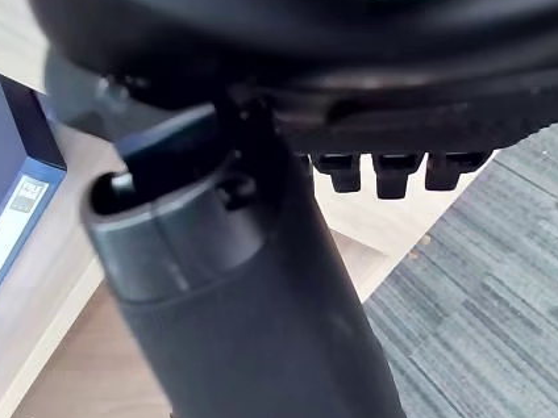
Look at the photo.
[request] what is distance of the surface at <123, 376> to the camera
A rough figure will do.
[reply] Roughly 64 cm.
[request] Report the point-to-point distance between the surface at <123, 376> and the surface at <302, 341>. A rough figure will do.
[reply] They're about 68 cm apart.
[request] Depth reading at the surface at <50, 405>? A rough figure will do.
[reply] It's roughly 55 cm from the lens.
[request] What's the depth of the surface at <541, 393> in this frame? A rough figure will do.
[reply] The surface at <541, 393> sits about 49 cm away.
